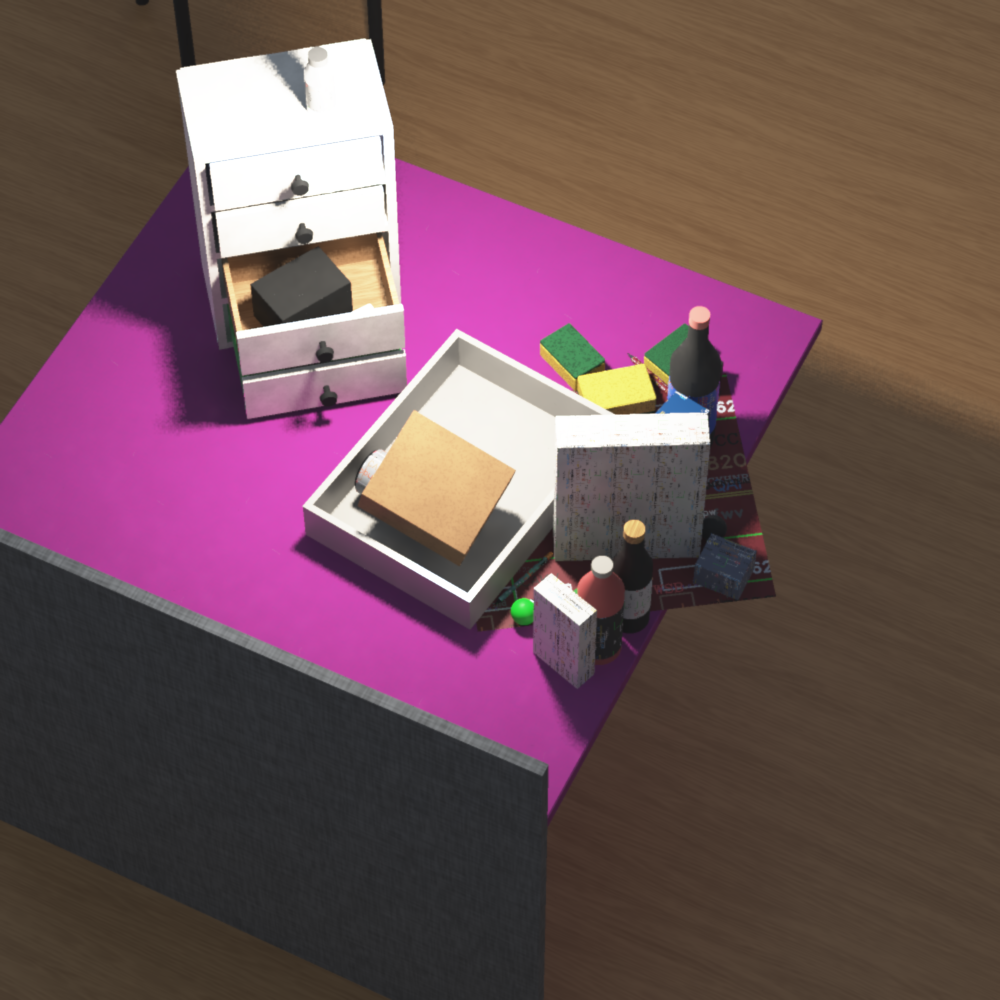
Operator: The box at <302, 291> closer than 10 m to the lens? Return JSON.
Robot: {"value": true}
Operator: Work out how far the point at <320, 657> is from the bottle at <320, 84>. Report lengths in m. Return JSON.
Robot: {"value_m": 0.83}
Operator: the depth at the bottle at <320, 84> in m? Return JSON.
Robot: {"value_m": 4.34}
Operator: How far away does the point at <426, 587> sit from the point where this was shot in m? Return JSON.
Robot: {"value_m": 4.43}
Operator: Tell me if the point at <665, 425> is nearer to the camera than 2.1 m. Return JSON.
Robot: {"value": false}
Operator: Which sits further from the lens, the point at <432, 13> or the point at <475, 528>? Return JSON.
Robot: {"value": "point at <432, 13>"}
